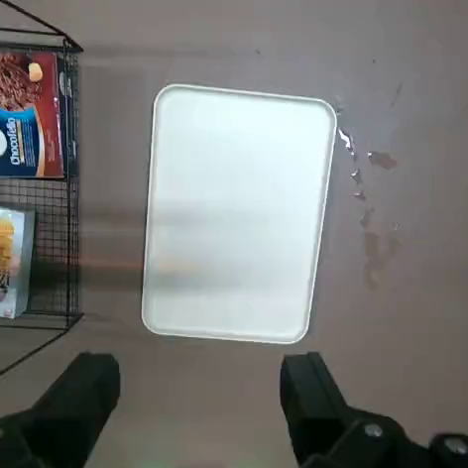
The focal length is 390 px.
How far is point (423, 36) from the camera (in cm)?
54.6
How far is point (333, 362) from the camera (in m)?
0.64
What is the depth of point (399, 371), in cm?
64.6
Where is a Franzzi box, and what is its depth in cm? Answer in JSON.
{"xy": [11, 88], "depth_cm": 48.6}
